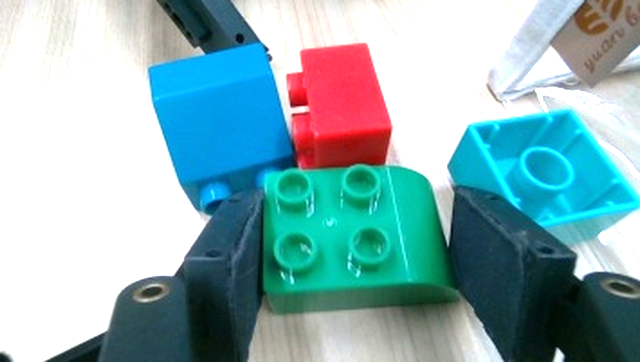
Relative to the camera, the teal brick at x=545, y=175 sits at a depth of 10.0 centimetres.
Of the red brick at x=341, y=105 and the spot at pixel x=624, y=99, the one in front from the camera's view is the red brick at x=341, y=105.
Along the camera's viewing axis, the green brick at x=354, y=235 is 7.8 centimetres out.
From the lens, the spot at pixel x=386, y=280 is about 7.9 centimetres away.
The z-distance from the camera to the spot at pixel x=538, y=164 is 10.0 centimetres.
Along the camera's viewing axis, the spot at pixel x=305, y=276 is 7.9 centimetres out.
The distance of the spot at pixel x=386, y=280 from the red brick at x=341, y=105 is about 4.3 centimetres.
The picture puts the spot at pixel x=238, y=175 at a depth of 10.8 centimetres.
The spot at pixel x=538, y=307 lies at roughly 6.3 centimetres from the camera.
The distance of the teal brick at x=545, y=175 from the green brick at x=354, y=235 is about 5.7 centimetres.
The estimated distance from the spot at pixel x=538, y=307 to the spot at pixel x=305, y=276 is 4.2 centimetres.
